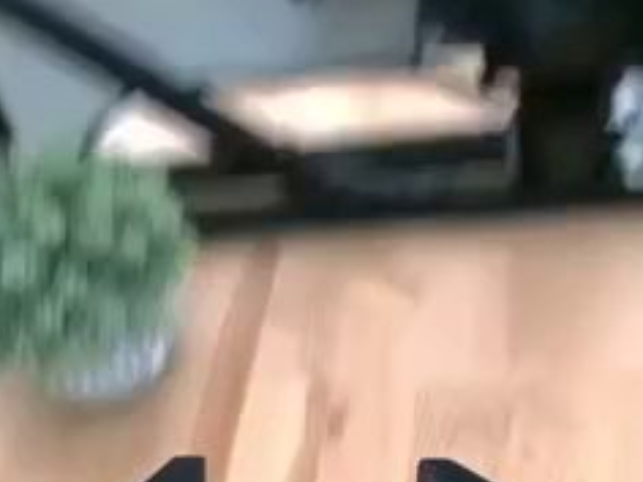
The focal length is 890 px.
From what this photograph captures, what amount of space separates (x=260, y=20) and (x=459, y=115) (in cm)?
209.5

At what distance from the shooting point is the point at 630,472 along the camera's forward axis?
408 millimetres

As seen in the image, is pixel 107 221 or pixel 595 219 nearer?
pixel 107 221

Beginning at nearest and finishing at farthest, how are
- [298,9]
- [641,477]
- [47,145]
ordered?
[641,477] → [47,145] → [298,9]

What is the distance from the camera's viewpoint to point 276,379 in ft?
1.61

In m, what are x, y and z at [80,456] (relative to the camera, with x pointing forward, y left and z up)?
(0.472, 0.135, -0.120)

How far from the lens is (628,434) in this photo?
0.42 metres

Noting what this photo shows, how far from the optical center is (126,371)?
0.47 meters

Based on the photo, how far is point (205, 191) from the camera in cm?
60.2

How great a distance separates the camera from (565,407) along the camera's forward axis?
0.44 meters

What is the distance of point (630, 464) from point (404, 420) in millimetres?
108

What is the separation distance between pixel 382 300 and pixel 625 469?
0.17 meters

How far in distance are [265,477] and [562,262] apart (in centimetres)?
20.9

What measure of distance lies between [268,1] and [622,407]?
243.1 cm

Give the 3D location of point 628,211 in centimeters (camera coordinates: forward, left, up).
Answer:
(53.7, -17.5, 1.5)

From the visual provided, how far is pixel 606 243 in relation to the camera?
52.0 cm

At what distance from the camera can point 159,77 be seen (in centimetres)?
52.2

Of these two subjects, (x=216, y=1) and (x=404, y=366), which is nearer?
(x=404, y=366)

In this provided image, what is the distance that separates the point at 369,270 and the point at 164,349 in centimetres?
13.3

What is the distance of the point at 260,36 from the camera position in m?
2.55

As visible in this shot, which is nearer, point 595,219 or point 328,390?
point 328,390

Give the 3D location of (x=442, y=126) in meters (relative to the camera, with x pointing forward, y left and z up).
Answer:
(0.616, -0.079, 0.075)

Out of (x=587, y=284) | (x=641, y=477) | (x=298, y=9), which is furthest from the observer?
(x=298, y=9)
